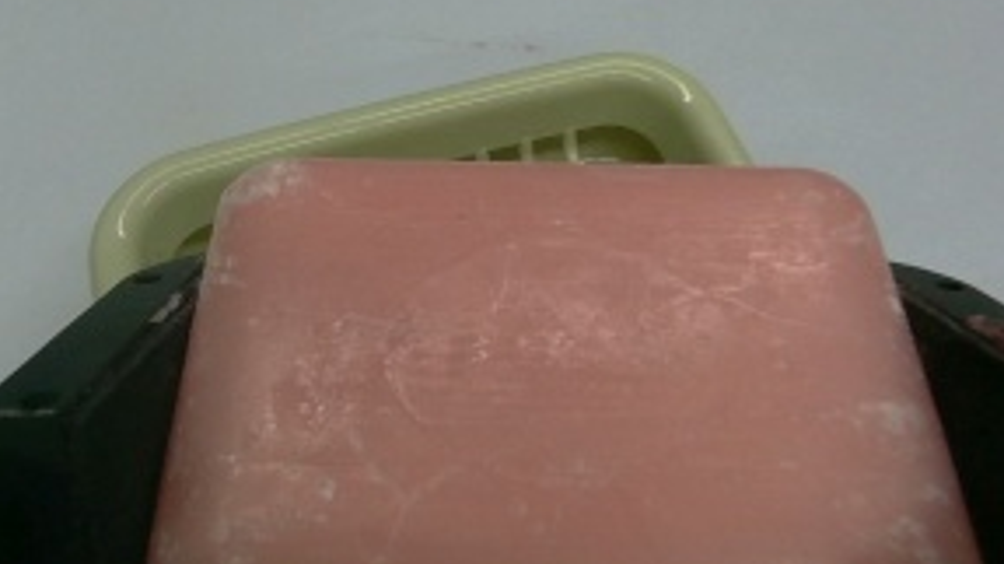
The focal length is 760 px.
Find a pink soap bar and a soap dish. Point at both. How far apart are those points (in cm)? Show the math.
Pink soap bar: pixel (557, 436), depth ≈ 6.6 cm
Soap dish: pixel (610, 106), depth ≈ 15.7 cm
Offset across the image ≈ 5.2 cm
Depth offset = 15.7 - 6.6 = 9.1 cm
Distance = √(offset across the image² + depth offset²) = √(5.2² + 9.1²) = 10.5 cm
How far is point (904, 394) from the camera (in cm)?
7.0
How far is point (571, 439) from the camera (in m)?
0.066
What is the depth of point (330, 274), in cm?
7.5
